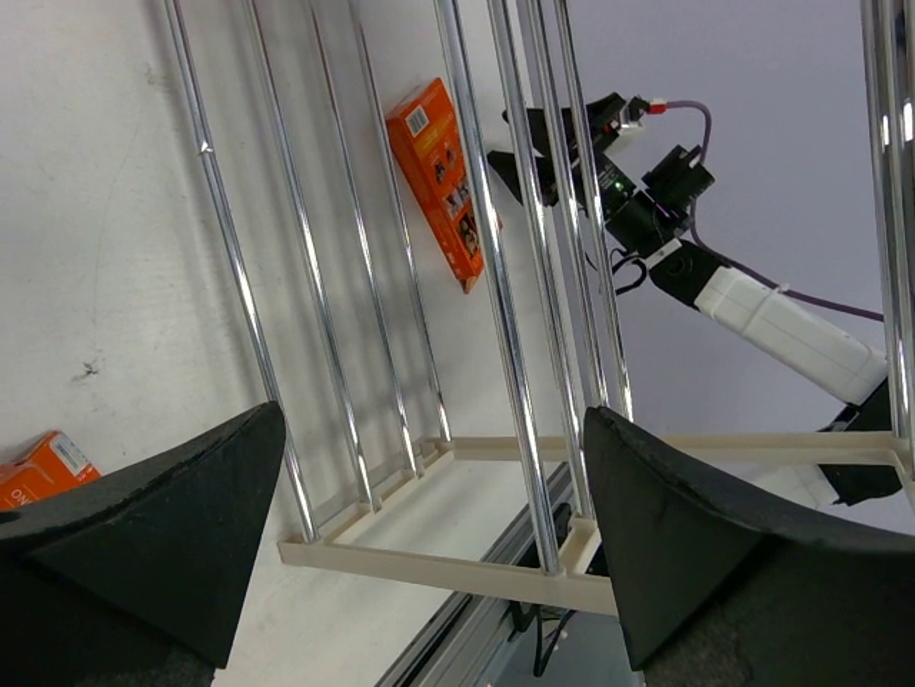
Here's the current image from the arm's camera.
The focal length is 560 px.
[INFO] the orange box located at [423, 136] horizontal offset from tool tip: left 0.029 meters
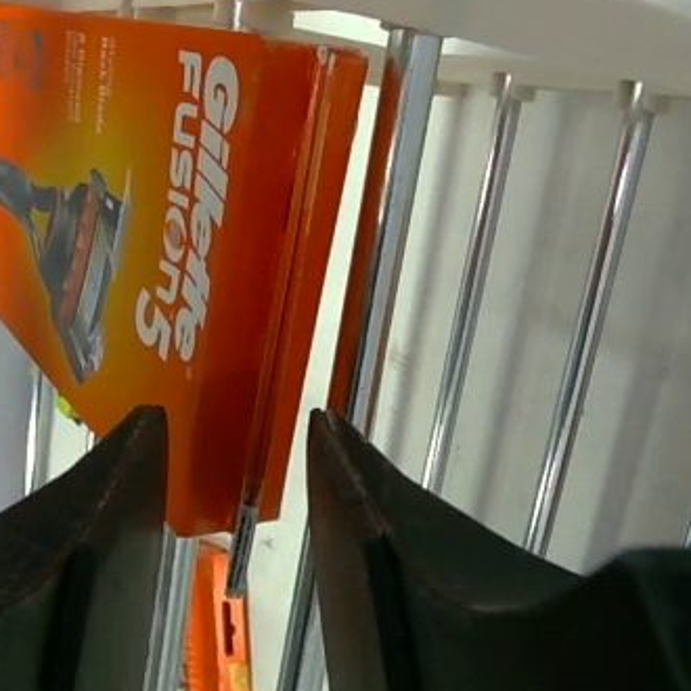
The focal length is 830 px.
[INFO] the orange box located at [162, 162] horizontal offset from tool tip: left 0.013 meters
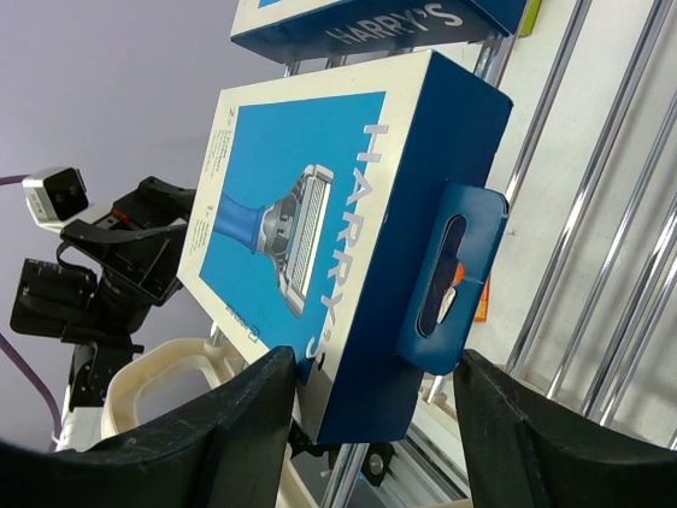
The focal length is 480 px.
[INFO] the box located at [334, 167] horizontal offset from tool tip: left 0.010 meters
